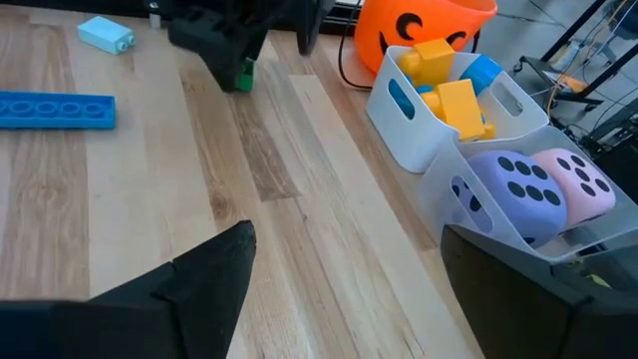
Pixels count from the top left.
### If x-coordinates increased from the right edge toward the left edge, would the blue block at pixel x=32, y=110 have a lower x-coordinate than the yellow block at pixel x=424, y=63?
No.

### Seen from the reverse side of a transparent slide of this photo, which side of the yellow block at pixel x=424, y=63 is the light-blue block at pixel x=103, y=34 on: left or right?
Right.

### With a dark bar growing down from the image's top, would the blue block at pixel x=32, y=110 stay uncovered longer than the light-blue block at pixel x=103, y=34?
Yes.

